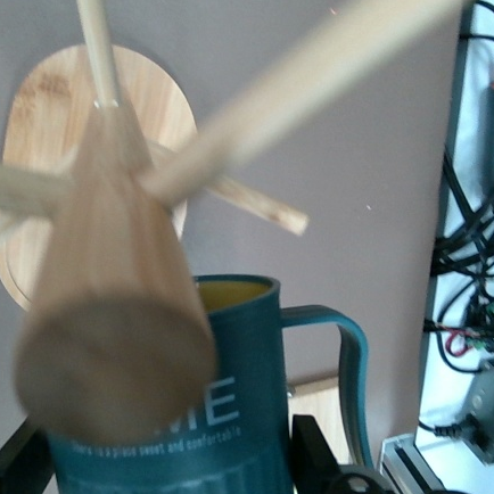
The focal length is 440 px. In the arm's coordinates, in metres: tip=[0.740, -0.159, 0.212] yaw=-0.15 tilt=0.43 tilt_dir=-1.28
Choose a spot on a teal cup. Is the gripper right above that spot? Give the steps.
Teal cup: at (208, 482)
Spot straight below the gripper: (134, 233)
Error right in the image ≈ 0.004 m
Error up in the image ≈ 0.033 m (as if seen from straight overhead; perspective puts the point's pixel below the landing spot)
Image right, in the arm's axes = (cos(yaw), sin(yaw)) = (cos(-0.15), sin(-0.15)) = (0.989, -0.149)
Image up, in the arm's axes = (-sin(yaw), cos(yaw)) = (0.149, 0.989)
Move = error right * image right + error up * image up = 0.004 * (0.989, -0.149) + 0.033 * (0.149, 0.989) = (0.009, 0.032) m
Goal = tip + move = (0.740, -0.159) + (0.009, 0.032) = (0.749, -0.127) m
Distance to move = sqrt(0.009^2 + 0.032^2) = 0.033 m
Lined up (within 0.02 m)? 0.033 >= 0.02, so no
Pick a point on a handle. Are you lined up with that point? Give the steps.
Handle: at (352, 423)
Spot straight below the gripper: (134, 233)
Error right in the image ≈ 0.075 m
Error up in the image ≈ -0.010 m
Image right, in the arm's axes = (cos(yaw), sin(yaw)) = (cos(-0.15), sin(-0.15)) = (0.989, -0.149)
Image up, in the arm's axes = (-sin(yaw), cos(yaw)) = (0.149, 0.989)
Move = error right * image right + error up * image up = 0.075 * (0.989, -0.149) + (-0.010) * (0.149, 0.989) = (0.073, -0.021) m
Goal = tip + move = (0.740, -0.159) + (0.073, -0.021) = (0.813, -0.180) m
Distance to move = sqrt(0.073^2 + (-0.021)^2) = 0.076 m
Lined up (within 0.02 m)? 0.076 >= 0.02, so no
